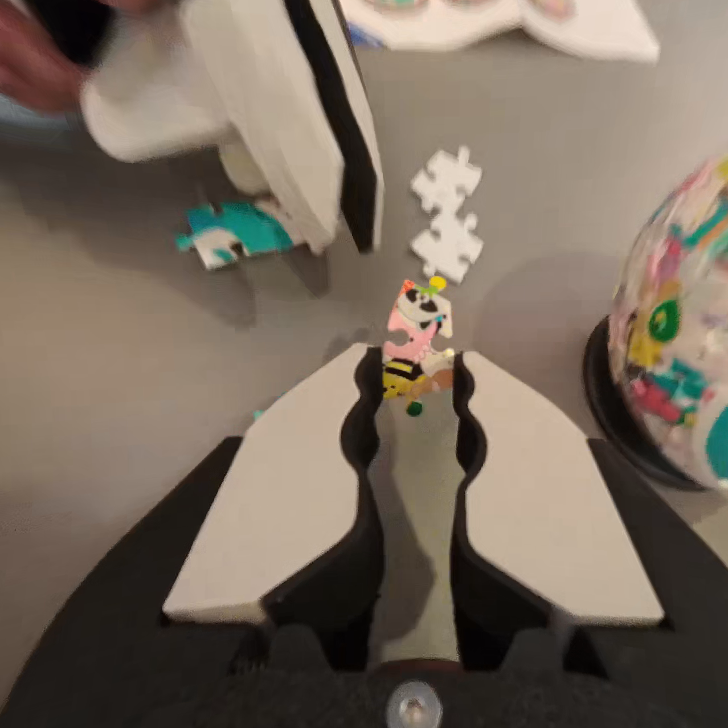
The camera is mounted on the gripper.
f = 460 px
Which of these two is further from the camera: the spot at pixel 644,86, the spot at pixel 640,506? Reply in plain English. Answer: the spot at pixel 644,86
At what distance from the camera does the spot at pixel 442,576 appear? Reply in plain English. Answer: That's 6.2 inches.
For this image, determine the depth of the spot at pixel 632,316. Reply in plain English. Answer: The camera is 5.4 inches from the spot at pixel 632,316.
